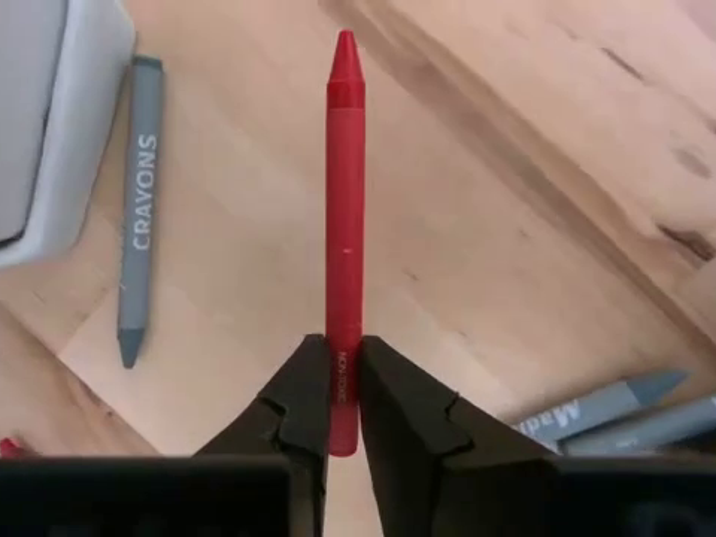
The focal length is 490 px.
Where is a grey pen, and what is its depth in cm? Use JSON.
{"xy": [148, 67], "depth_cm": 12.6}
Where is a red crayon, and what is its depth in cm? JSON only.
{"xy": [346, 82], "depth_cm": 8.6}
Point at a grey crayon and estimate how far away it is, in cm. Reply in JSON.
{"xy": [631, 394], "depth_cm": 12.2}
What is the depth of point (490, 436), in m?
0.063
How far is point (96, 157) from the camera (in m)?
0.132
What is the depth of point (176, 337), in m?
0.141
